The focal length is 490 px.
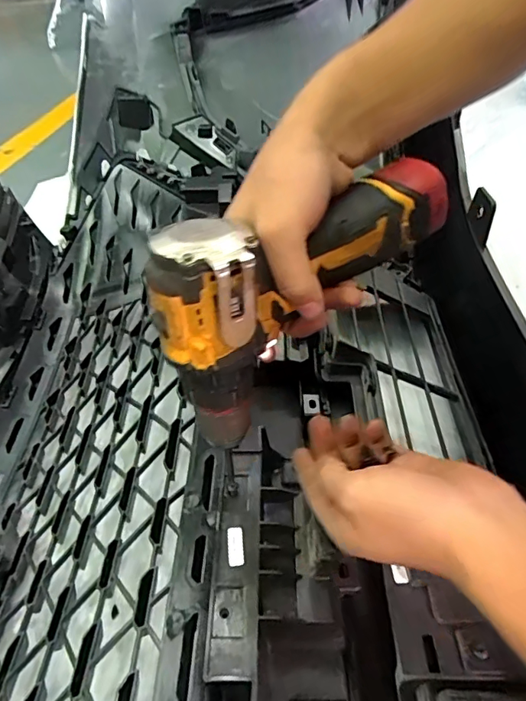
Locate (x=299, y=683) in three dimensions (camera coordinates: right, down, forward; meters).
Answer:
(0.025, 0.226, 0.333)

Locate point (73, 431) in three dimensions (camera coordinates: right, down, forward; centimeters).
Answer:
(-20.7, 8.9, 53.8)

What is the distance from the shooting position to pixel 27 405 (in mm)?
560

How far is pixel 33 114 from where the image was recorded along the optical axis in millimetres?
2308

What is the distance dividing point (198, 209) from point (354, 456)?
43.3 cm

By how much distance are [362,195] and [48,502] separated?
407 millimetres

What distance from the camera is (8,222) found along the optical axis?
689 mm

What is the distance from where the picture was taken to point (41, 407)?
56.5 centimetres

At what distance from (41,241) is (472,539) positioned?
0.68 meters

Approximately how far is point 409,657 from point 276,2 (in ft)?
2.92

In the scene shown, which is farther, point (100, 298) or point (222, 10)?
point (222, 10)

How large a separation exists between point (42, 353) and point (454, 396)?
48.7 cm

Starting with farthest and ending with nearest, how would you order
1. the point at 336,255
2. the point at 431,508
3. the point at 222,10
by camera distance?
the point at 222,10 > the point at 336,255 > the point at 431,508

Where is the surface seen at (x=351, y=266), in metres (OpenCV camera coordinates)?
(0.057, -0.054, 0.315)

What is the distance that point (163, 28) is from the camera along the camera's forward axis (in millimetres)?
864

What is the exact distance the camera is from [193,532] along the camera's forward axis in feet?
1.27

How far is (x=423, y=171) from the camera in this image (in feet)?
1.07

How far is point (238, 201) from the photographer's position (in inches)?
11.74

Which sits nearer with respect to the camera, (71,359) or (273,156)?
(273,156)

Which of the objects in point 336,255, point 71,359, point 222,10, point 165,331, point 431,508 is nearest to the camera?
point 431,508

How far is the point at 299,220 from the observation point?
10.71 inches

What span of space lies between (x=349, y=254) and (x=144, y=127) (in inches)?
25.14
